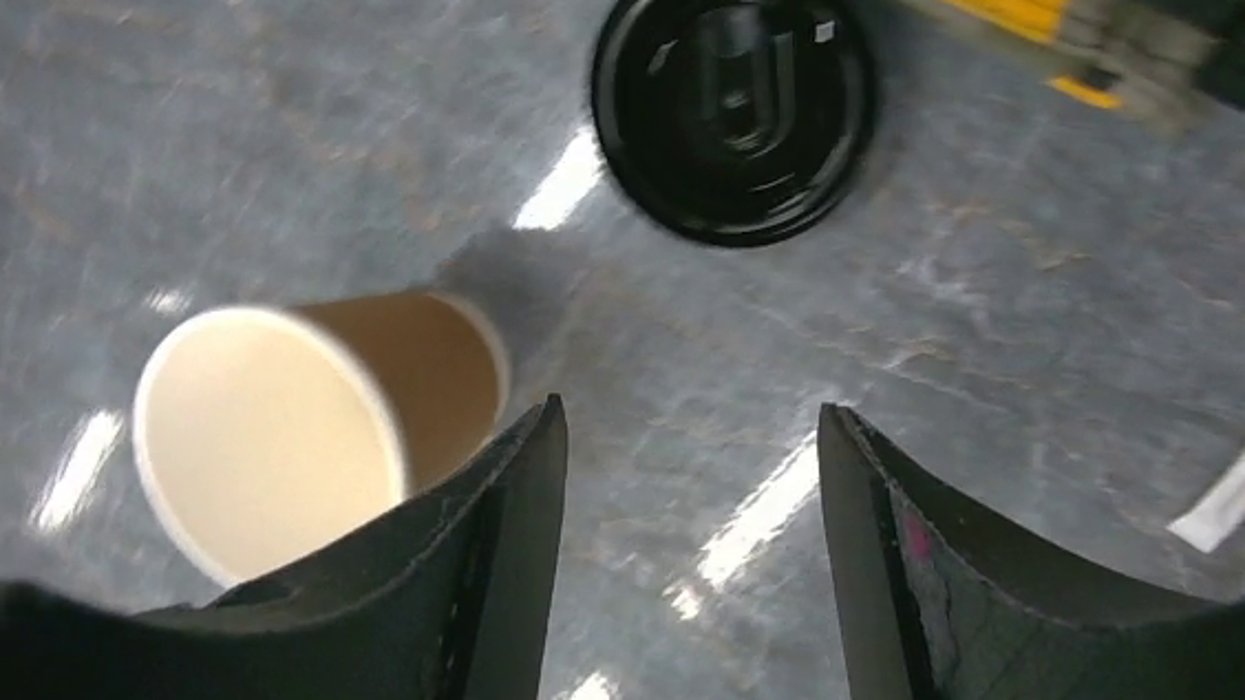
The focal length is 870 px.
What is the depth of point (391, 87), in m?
0.309
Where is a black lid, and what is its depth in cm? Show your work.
Location: (733, 69)
Edge pixels: (592, 94), (873, 94)
Size in pixels = 873 - 592 = 281 px
Actual size ≈ 8.5 cm
Depth = focal length · actual size / size in pixels = 870 · 8.5 / 281 = 26.3 cm
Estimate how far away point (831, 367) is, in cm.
28.9
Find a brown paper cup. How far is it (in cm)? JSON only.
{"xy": [288, 425], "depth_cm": 23.5}
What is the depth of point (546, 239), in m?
0.306
